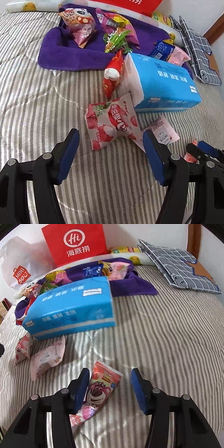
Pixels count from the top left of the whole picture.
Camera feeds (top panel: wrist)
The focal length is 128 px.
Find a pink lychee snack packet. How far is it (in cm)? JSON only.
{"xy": [111, 124], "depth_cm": 15.6}
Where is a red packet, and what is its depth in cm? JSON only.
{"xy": [114, 74], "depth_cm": 17.0}
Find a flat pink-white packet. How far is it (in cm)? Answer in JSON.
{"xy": [162, 130], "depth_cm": 19.1}
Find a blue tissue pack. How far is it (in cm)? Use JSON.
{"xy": [162, 82], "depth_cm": 18.0}
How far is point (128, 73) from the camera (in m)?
0.19
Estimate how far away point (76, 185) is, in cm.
12.7
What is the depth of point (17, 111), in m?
0.14
